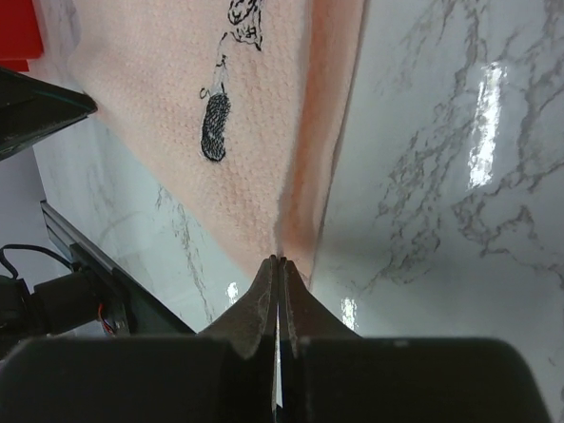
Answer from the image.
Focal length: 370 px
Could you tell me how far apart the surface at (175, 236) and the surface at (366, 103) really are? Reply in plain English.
I get 18.1 centimeters.
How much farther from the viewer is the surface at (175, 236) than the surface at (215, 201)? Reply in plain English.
It's 7.6 centimeters farther away.
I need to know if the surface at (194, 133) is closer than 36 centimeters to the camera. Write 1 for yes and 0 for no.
1
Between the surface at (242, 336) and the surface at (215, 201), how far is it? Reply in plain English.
roughly 11.5 centimeters
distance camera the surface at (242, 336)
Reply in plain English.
The depth is 7.6 centimeters.
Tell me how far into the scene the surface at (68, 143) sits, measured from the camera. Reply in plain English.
Depth: 41.2 centimeters.
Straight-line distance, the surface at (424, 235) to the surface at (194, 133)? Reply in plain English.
12.3 centimeters or so.
